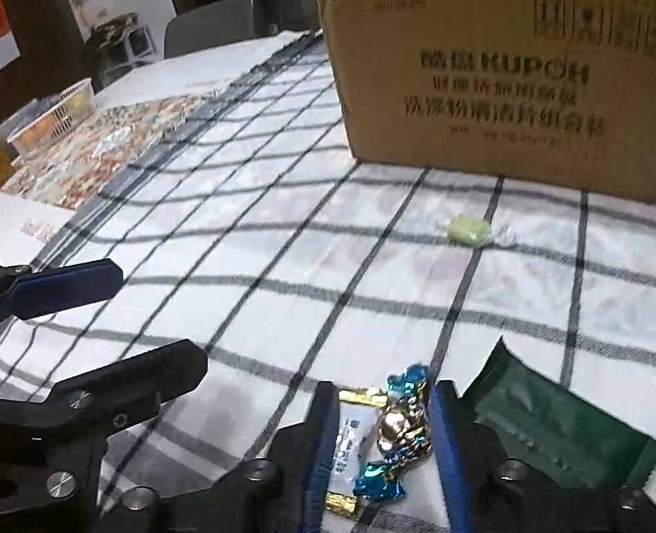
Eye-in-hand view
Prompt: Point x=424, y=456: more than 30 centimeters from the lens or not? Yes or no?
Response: No

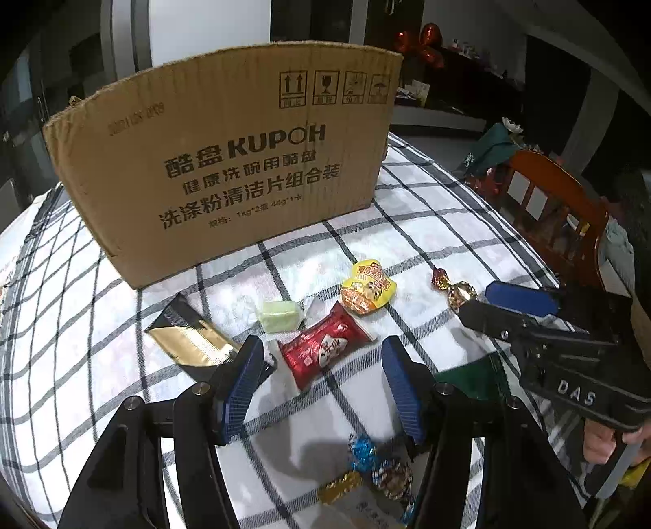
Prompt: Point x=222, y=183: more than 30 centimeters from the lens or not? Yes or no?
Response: No

